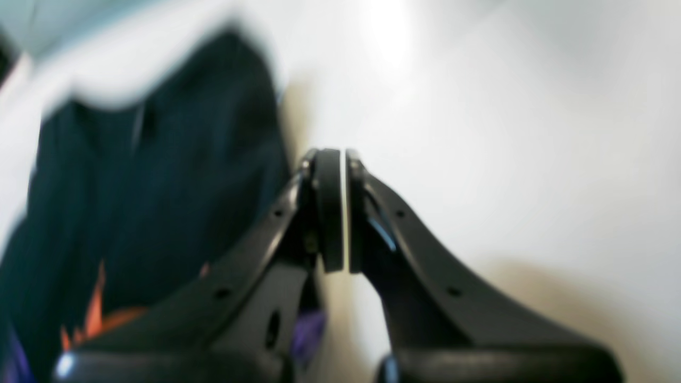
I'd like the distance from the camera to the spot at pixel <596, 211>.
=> From the viewpoint of this photo, the spot at pixel <596, 211> is 13.2 cm away.
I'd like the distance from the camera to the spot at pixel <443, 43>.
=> From the viewpoint of this photo, the spot at pixel <443, 43> is 22.7 cm away.
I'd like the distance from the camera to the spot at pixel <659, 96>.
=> From the viewpoint of this photo, the spot at pixel <659, 96> is 15.1 cm away.
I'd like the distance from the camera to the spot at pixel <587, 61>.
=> From the viewpoint of this photo, the spot at pixel <587, 61> is 17.7 cm away.
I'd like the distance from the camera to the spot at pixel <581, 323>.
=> From the viewpoint of this photo, the spot at pixel <581, 323> is 11.4 cm away.
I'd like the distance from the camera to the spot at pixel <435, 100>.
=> From the viewpoint of this photo, the spot at pixel <435, 100> is 19.8 cm away.
